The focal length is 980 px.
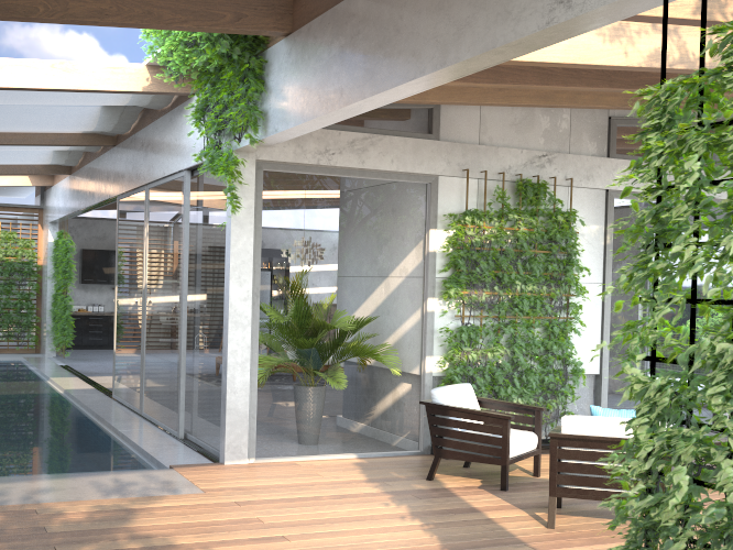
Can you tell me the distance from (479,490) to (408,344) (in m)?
1.92

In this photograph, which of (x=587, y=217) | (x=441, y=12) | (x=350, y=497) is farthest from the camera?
(x=587, y=217)

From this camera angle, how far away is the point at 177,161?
33.3 ft

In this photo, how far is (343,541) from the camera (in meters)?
5.94

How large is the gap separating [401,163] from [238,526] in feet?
13.3

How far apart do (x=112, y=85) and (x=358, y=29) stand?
13.0ft

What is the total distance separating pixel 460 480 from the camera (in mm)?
8013

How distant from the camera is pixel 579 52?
720 centimetres

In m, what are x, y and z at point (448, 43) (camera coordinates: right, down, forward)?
(0.42, -1.18, 5.04)

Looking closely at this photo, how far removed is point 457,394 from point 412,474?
778mm

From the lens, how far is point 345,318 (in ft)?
29.2

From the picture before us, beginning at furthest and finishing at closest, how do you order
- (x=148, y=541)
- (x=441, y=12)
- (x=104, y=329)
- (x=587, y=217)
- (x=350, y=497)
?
(x=104, y=329) > (x=587, y=217) > (x=350, y=497) > (x=148, y=541) > (x=441, y=12)

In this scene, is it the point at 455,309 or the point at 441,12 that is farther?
the point at 455,309

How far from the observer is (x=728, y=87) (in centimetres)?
333

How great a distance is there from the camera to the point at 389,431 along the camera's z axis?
9.10 metres

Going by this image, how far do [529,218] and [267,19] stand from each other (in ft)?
11.6

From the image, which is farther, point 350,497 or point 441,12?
point 350,497

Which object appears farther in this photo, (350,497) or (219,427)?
(219,427)

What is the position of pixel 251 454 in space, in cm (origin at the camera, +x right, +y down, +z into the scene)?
(-101, 158, 848)

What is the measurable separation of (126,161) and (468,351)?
576 centimetres

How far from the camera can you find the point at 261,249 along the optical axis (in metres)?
8.57

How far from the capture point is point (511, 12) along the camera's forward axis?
14.8 feet

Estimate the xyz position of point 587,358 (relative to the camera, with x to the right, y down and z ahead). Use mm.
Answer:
(2266, 855, 10032)
